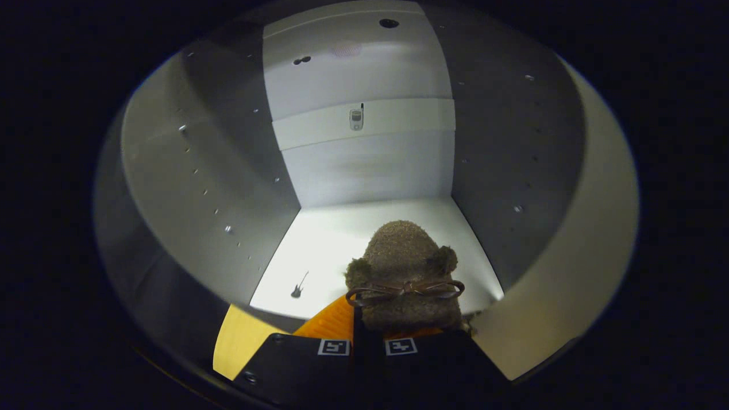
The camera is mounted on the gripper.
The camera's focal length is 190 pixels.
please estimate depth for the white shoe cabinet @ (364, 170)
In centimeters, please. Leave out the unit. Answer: 36.4
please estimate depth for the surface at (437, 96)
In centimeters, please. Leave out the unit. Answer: 26.1
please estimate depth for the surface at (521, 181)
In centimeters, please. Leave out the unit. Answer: 13.9
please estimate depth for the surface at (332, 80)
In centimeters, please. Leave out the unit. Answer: 25.8
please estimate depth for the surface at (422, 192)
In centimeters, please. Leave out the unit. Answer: 38.1
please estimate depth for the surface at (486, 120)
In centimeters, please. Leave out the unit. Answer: 17.7
